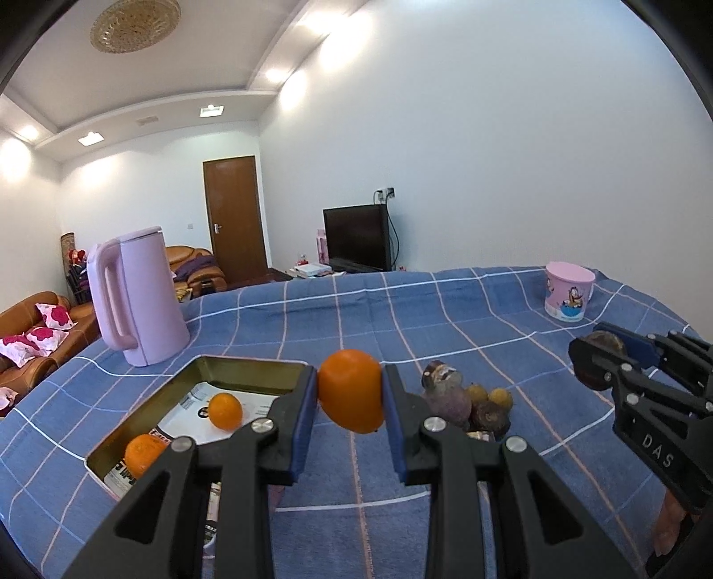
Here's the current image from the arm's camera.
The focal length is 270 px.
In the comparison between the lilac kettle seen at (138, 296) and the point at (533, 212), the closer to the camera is the lilac kettle seen at (138, 296).
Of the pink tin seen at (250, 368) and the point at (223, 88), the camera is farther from the point at (223, 88).
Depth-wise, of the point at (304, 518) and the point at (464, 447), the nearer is the point at (464, 447).
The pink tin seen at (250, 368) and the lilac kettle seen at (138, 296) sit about 23.7 cm from each other.
